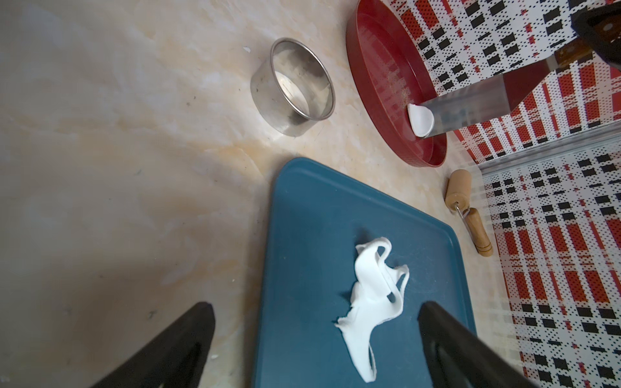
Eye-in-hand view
Input: Distance of the dark blue plastic tray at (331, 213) from the gripper fingertips? Use cm. Just the number.
Output: 11.6
